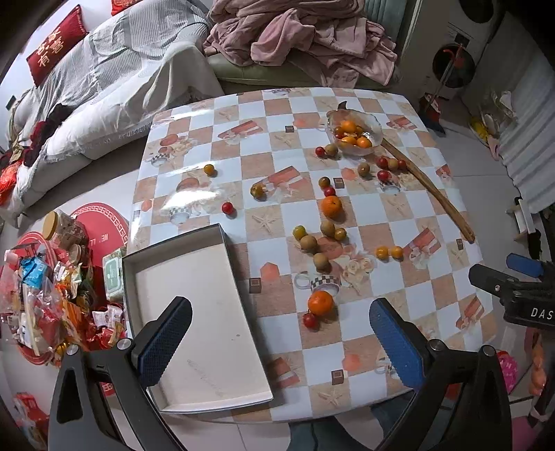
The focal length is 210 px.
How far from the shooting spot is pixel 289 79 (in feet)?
2.49

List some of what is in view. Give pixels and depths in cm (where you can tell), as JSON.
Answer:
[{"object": "red cushion", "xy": [57, 45]}, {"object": "round red mat", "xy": [103, 228], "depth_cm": 58.9}, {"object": "tabletop", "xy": [359, 342], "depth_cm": 29.9}]

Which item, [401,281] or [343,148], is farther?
[343,148]

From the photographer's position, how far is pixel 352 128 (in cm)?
40.7

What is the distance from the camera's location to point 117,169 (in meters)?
1.10

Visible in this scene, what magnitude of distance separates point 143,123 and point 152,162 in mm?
719

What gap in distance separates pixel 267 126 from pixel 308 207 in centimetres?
22.9

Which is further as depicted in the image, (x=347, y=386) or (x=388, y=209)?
(x=388, y=209)

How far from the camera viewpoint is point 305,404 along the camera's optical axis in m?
0.26

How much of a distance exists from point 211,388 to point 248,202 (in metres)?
0.33

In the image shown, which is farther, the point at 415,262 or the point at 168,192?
the point at 168,192

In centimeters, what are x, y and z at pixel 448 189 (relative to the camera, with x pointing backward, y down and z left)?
(-38.6, -11.4, -40.6)

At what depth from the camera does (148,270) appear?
1.123 feet

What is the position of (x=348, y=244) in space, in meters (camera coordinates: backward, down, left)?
(-0.355, 0.013, -0.118)

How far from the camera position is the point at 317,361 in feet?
0.96

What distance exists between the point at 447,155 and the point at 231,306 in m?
1.66

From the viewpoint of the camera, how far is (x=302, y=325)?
31.4 centimetres

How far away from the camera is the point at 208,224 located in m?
0.37
